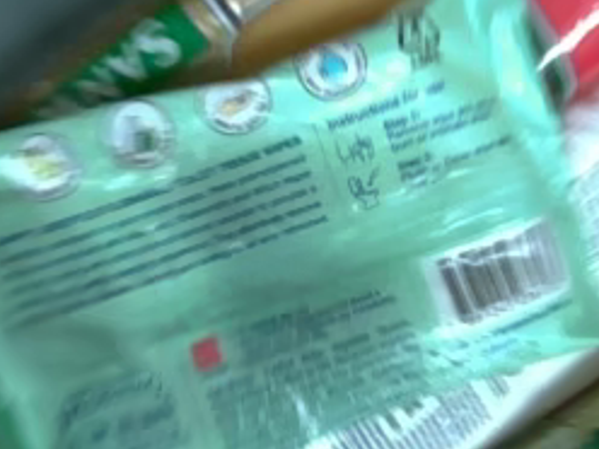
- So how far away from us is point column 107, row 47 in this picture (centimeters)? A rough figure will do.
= 16
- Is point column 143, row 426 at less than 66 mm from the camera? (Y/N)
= N
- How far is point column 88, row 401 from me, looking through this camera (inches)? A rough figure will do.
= 6
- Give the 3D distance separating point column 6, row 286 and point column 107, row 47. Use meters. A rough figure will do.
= 0.05
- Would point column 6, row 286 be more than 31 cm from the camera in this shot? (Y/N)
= N
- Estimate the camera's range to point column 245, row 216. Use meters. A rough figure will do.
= 0.15
